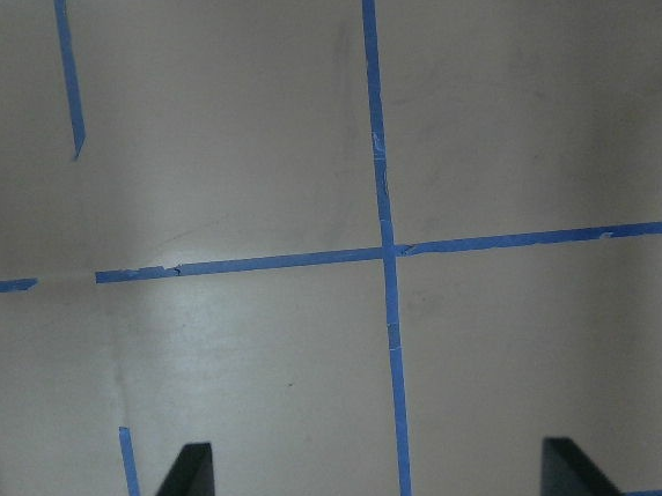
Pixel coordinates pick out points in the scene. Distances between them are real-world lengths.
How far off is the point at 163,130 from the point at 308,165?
0.397 ft

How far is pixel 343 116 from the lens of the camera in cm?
43.3

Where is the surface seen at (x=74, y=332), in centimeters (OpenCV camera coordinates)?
(-22.5, 7.4, 47.0)

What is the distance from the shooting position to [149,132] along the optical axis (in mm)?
440

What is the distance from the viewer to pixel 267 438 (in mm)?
480

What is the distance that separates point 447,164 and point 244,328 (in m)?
0.22

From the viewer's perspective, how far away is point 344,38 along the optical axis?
0.42m

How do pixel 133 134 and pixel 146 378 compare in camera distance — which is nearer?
pixel 133 134

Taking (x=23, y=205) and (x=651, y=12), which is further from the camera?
(x=23, y=205)

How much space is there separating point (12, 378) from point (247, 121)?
0.31 metres

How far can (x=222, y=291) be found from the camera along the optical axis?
18.09 inches

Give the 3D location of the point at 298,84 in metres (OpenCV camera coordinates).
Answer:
(-0.026, -0.130, 0.430)

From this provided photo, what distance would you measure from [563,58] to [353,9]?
0.17 metres

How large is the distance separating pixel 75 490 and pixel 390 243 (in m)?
0.37

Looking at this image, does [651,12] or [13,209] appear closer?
[651,12]

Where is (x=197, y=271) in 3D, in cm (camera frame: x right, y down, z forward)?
(-11.4, 2.0, 45.7)

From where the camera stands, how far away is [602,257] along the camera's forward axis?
44.5cm

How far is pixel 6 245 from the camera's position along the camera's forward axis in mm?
459

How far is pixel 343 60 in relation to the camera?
0.43 meters

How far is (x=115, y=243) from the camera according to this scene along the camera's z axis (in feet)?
1.50

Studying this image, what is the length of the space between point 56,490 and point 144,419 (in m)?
0.11
